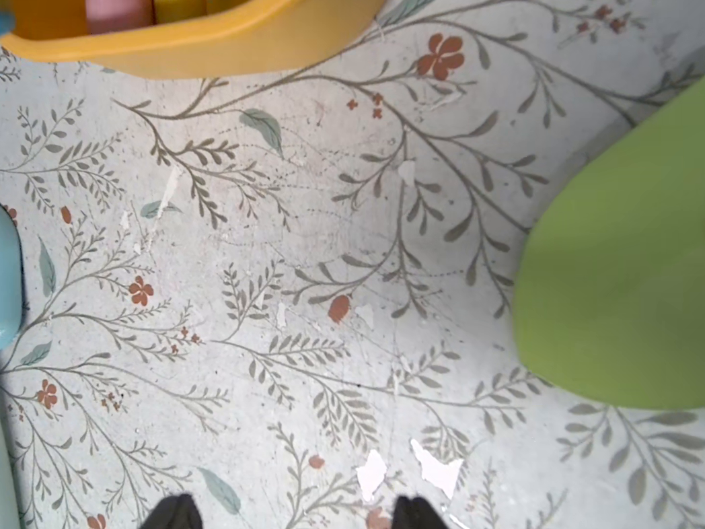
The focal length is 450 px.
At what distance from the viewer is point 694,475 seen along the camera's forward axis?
153 millimetres

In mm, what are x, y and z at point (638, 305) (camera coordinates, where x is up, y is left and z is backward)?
(-12, -86, -151)

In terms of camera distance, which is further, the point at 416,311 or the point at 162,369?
the point at 162,369

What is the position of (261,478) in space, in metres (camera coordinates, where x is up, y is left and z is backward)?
(-0.088, 0.041, -0.197)

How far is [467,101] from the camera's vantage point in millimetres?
168

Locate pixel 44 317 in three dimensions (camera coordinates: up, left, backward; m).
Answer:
(-0.028, 0.174, -0.236)

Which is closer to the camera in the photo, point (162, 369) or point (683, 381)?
point (683, 381)

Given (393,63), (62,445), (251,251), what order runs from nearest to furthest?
(393,63) < (251,251) < (62,445)

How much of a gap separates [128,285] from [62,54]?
0.110 m

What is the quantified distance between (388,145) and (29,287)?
0.706 feet

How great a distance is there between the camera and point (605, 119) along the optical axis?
0.157 metres

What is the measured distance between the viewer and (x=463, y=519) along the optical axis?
0.173 meters

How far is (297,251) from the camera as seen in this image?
0.621ft

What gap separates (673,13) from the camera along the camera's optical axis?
15.1 centimetres

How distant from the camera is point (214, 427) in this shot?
0.669 ft

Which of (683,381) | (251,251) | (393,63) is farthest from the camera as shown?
(251,251)

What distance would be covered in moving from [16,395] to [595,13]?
32.5cm

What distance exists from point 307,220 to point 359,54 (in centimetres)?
6.4

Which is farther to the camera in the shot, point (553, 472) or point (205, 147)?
point (205, 147)

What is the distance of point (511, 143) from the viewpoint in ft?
0.540

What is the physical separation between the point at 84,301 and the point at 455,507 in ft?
0.653

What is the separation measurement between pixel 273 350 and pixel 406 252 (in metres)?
0.070

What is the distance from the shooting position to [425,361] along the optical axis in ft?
0.576
